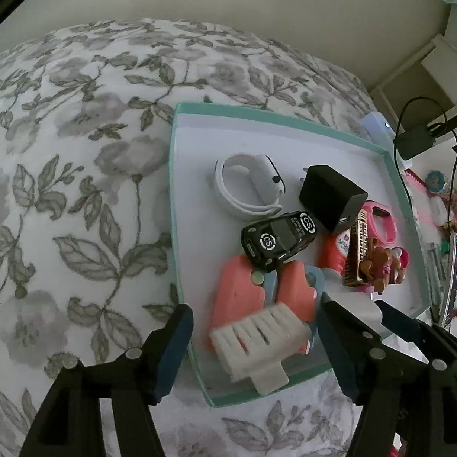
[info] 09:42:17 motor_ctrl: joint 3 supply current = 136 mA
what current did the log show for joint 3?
the log showed 136 mA for joint 3.
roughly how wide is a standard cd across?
a standard cd is about 12 cm across.
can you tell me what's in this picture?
a white tray with a green rim sits on a floral fabric, holding a mix of small items like a toy car, a black cube, a white band and some coral-and-blue objects, with black gripper parts at the bottom.
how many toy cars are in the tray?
there's one toy car in the tray.
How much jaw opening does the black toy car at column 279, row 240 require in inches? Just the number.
1.2
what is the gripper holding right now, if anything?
it doesn't look like it's gripping anything, its two black fingers are apart over the tray.
